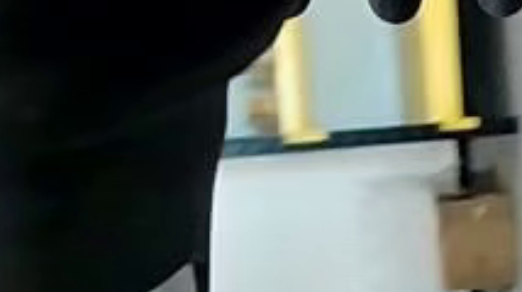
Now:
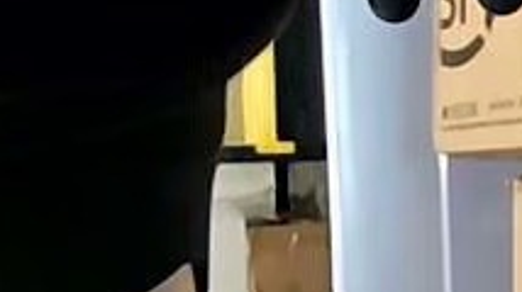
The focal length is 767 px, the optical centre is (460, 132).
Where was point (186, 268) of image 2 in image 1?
on the gripper
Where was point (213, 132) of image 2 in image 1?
on the gripper
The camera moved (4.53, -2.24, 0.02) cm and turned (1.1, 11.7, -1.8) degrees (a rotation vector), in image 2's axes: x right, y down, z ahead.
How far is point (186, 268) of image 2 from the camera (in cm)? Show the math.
Match in image 1: it moves with the camera, so can't triangulate
Depth ≈ 6.9 cm
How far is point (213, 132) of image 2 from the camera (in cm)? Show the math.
Match in image 1: it moves with the camera, so can't triangulate
Depth ≈ 6.7 cm
